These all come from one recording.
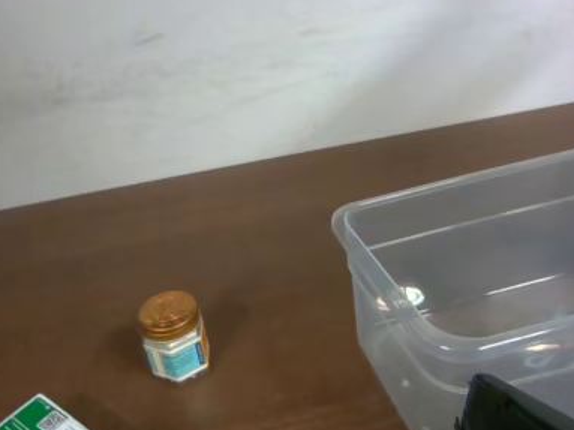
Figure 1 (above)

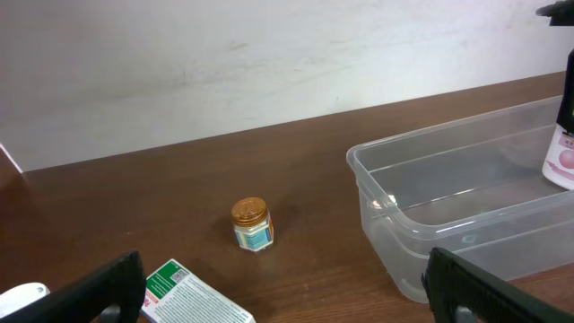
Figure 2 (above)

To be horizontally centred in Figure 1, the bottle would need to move right.
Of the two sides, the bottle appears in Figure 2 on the right.
